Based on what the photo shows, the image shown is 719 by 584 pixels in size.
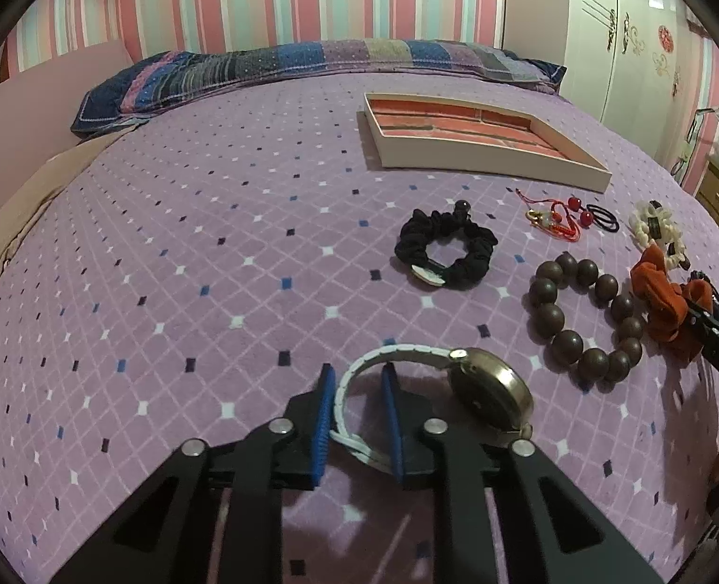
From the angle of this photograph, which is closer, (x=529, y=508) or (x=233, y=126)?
(x=529, y=508)

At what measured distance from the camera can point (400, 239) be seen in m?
0.201

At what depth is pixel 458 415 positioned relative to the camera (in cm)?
12.0

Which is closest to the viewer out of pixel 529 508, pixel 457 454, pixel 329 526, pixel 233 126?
pixel 529 508

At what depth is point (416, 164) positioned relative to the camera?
0.277 metres

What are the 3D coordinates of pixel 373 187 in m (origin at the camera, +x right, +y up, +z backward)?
(0.013, 0.095, -0.252)

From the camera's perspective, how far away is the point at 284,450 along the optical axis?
0.070 m

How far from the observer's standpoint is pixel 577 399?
0.118m

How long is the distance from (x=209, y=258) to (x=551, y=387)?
23.3cm

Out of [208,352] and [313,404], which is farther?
[208,352]

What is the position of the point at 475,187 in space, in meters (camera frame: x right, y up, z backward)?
(0.113, 0.102, -0.257)

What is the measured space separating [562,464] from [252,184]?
13.00 inches

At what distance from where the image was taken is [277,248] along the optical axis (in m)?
0.196

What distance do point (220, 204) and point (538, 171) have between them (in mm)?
348

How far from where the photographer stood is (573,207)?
0.794 feet

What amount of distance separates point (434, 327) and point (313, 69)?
106.1cm

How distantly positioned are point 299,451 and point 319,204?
0.203 meters

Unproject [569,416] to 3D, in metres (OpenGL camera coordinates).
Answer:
(0.110, -0.065, -0.113)

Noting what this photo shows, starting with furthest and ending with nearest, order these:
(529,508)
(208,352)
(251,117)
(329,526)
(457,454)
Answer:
(251,117)
(208,352)
(329,526)
(457,454)
(529,508)

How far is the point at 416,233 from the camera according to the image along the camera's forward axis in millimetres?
185

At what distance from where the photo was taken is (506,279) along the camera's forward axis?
17.6 cm

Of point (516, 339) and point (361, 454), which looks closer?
point (361, 454)

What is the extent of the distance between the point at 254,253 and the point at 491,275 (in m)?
0.162
